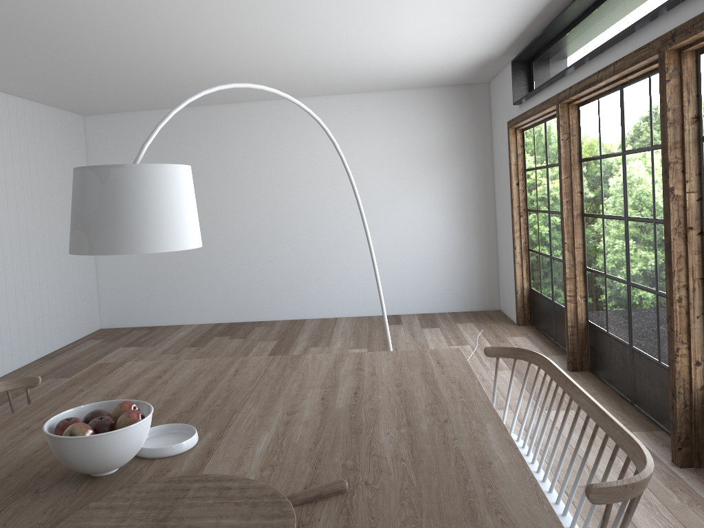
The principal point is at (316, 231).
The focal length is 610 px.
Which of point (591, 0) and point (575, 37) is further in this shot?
point (575, 37)

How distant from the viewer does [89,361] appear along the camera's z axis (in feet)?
20.8

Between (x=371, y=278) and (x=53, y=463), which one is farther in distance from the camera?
(x=371, y=278)

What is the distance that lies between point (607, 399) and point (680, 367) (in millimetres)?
1207

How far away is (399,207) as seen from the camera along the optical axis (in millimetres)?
7700

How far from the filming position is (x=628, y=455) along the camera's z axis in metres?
1.67

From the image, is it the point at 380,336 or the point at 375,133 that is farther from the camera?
the point at 375,133

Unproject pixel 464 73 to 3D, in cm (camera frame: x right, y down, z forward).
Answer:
(165, -178, 684)

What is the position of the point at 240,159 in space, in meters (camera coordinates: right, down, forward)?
(-0.99, -0.93, 7.85)

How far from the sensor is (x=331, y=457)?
5.99ft

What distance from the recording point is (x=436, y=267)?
25.3ft

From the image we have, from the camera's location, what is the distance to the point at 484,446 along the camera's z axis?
72.2 inches

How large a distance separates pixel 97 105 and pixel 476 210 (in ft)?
15.9

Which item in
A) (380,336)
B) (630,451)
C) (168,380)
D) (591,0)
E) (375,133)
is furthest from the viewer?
(375,133)

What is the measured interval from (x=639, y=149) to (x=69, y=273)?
20.6 ft

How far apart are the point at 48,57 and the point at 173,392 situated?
11.8 ft

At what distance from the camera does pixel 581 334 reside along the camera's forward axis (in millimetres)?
4915

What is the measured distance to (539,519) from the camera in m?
1.41

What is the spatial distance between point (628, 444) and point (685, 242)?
1.85 meters

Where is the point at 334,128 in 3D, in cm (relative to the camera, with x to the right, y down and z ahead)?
(22, -130, 772)

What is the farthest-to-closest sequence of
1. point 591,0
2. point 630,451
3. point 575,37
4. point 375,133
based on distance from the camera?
point 375,133
point 575,37
point 591,0
point 630,451

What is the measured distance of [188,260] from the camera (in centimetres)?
799

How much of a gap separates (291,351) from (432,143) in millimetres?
3211
